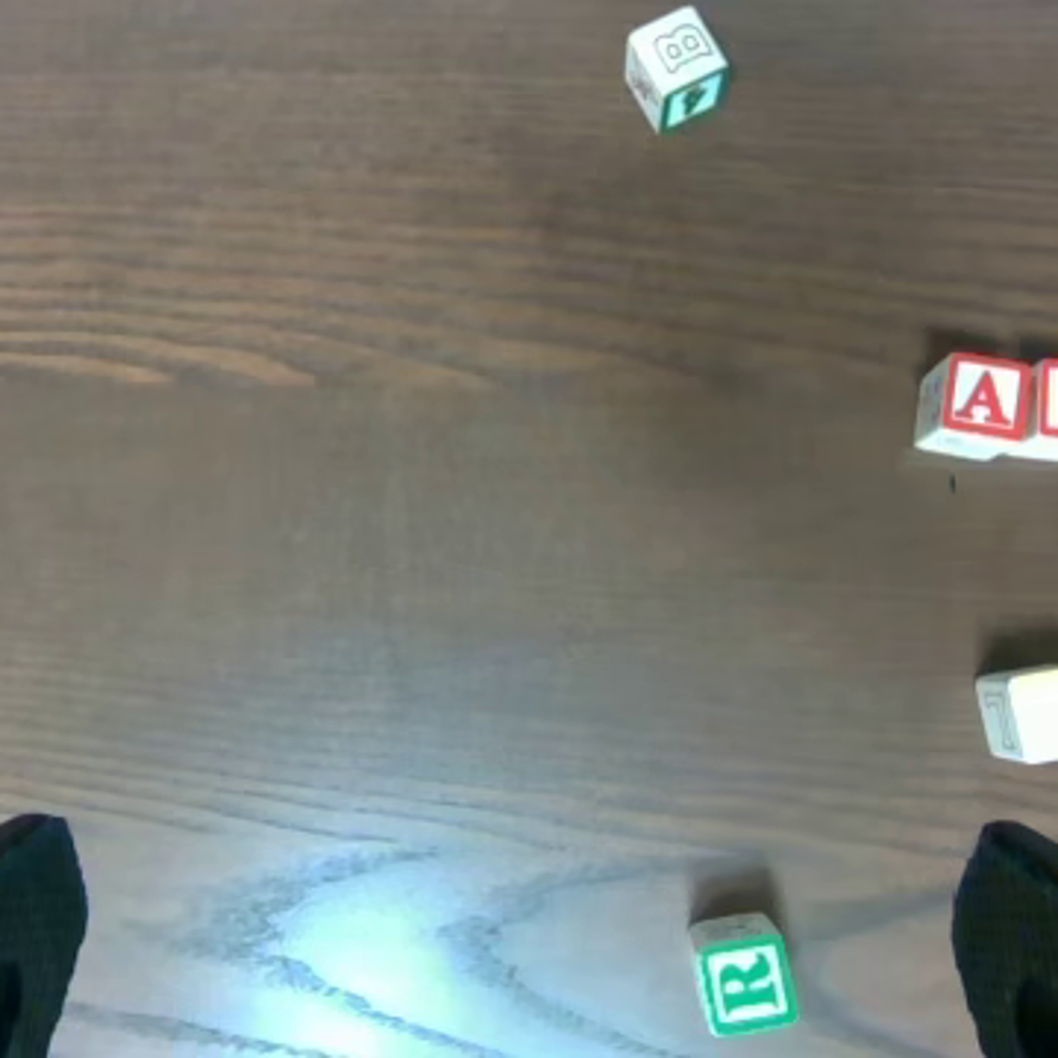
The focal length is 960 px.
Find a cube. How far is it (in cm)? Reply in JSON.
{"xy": [747, 985], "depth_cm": 31.7}
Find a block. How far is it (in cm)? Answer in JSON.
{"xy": [1041, 703], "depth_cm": 32.8}
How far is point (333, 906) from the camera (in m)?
0.362
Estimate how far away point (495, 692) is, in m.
0.370
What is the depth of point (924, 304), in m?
0.383
